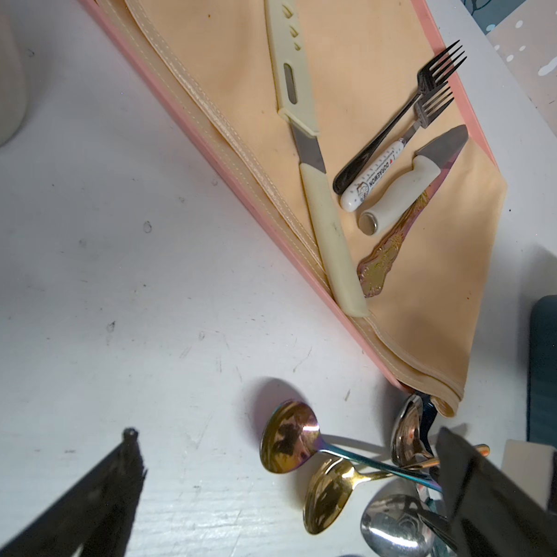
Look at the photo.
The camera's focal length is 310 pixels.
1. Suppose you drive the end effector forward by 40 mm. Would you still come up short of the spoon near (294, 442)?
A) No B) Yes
B)
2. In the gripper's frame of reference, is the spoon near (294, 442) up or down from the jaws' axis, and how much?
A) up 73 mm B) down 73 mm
B)
